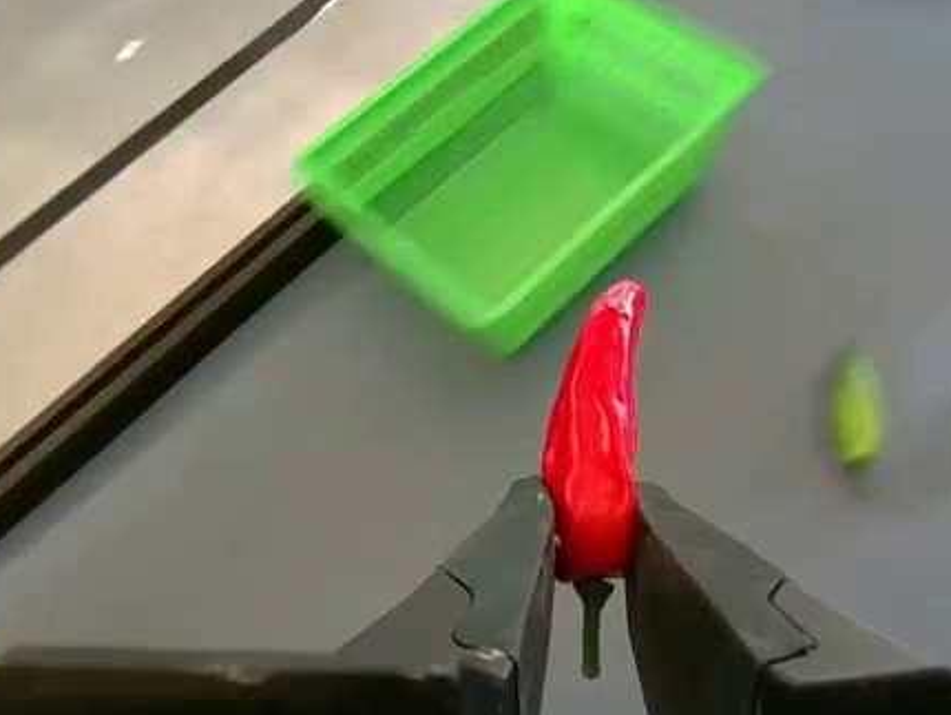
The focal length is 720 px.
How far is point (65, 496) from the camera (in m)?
0.286
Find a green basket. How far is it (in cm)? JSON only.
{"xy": [525, 156], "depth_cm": 33.6}
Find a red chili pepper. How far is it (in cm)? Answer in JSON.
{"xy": [591, 434], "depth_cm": 10.3}
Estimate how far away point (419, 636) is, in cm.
6.2
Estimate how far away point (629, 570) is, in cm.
9.1
